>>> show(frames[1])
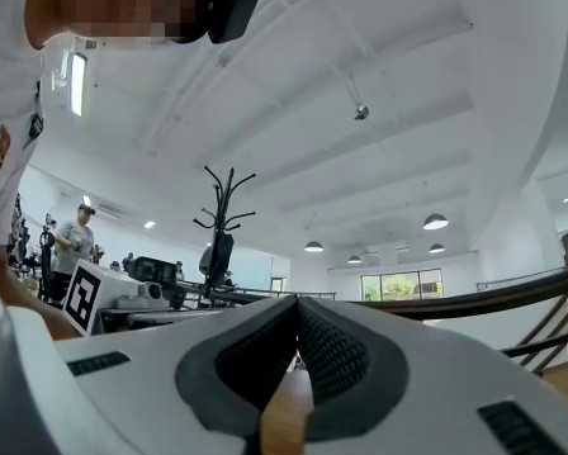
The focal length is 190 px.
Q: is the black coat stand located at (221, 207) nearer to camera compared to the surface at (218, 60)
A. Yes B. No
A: A
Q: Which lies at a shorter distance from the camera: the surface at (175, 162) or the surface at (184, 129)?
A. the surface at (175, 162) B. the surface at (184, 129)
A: B
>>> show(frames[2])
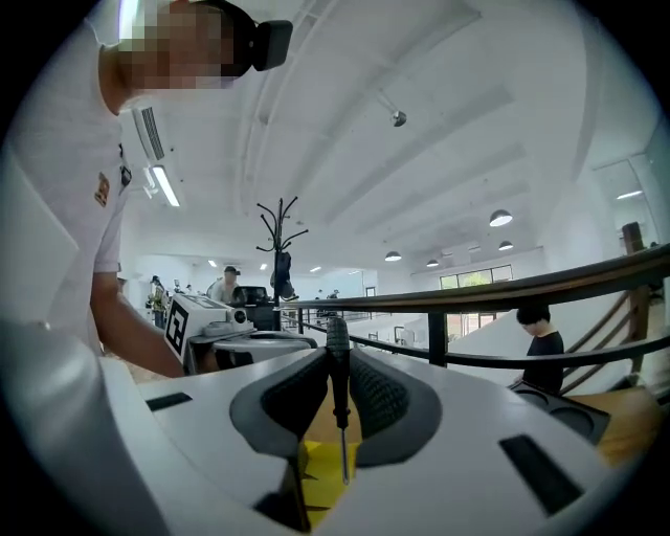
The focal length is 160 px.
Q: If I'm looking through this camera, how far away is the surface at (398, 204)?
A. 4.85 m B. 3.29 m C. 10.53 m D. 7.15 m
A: A
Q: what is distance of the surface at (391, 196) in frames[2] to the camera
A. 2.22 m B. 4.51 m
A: B
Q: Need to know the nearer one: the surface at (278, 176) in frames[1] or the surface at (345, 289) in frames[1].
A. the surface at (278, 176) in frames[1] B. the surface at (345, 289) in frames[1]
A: A
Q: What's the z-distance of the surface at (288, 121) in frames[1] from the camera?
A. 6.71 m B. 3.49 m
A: B
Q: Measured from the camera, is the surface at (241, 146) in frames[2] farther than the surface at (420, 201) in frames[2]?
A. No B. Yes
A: A
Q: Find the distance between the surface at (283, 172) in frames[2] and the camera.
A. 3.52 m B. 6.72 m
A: A
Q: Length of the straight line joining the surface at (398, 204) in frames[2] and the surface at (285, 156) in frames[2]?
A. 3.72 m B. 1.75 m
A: A
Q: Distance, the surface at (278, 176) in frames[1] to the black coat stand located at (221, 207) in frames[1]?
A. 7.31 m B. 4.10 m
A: B
